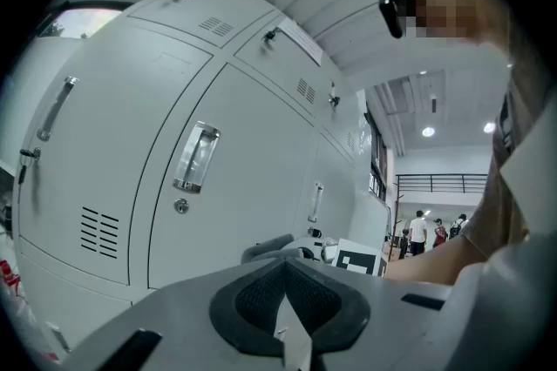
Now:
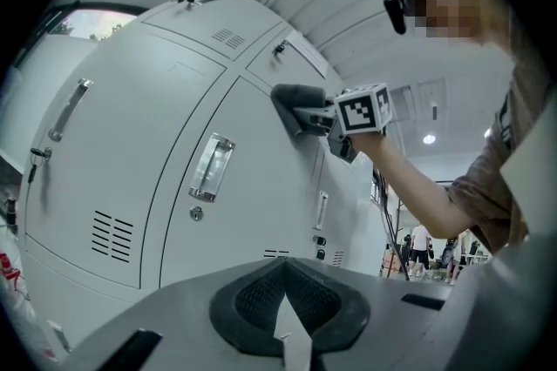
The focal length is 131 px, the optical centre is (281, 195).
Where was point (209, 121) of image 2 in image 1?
[194, 109]
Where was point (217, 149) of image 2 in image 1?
[202, 138]
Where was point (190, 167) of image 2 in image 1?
[174, 158]
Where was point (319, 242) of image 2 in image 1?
[314, 234]
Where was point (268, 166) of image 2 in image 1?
[258, 155]
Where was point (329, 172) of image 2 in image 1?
[325, 162]
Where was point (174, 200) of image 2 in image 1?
[158, 193]
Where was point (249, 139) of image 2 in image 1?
[237, 127]
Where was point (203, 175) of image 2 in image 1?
[187, 165]
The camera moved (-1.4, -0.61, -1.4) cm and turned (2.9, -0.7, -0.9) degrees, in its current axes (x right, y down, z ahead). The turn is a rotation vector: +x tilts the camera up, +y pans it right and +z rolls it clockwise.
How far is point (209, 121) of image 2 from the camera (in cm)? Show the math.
In image 1: (194, 109)
Lens distortion: too large to triangulate
Depth ≈ 18.5 cm
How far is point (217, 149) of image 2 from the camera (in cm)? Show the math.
In image 1: (202, 138)
Lens distortion: too large to triangulate
Depth ≈ 19.6 cm
